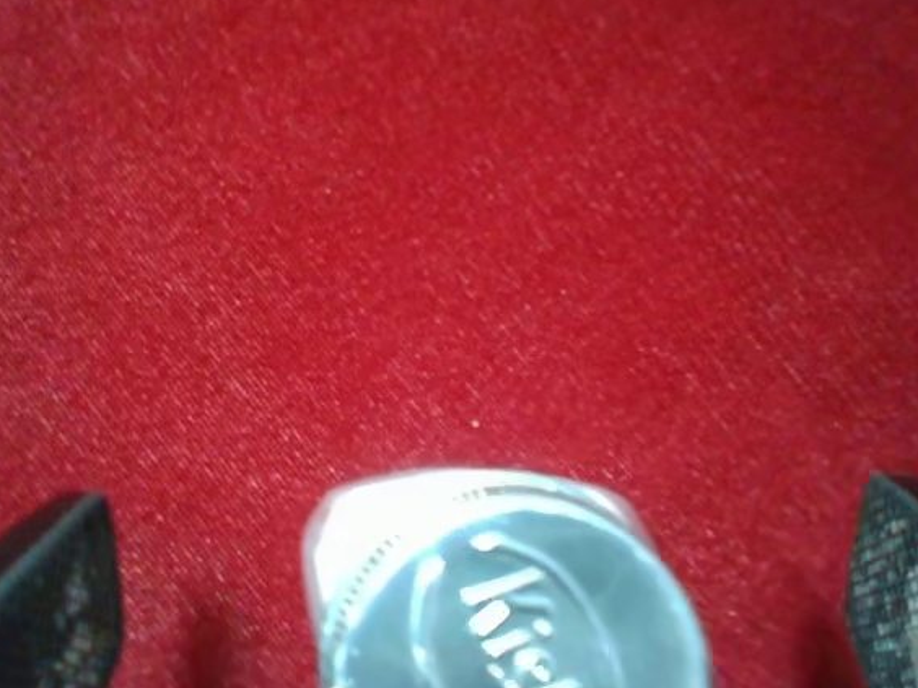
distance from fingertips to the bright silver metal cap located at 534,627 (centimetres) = 3.9
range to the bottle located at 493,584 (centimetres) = 8.2
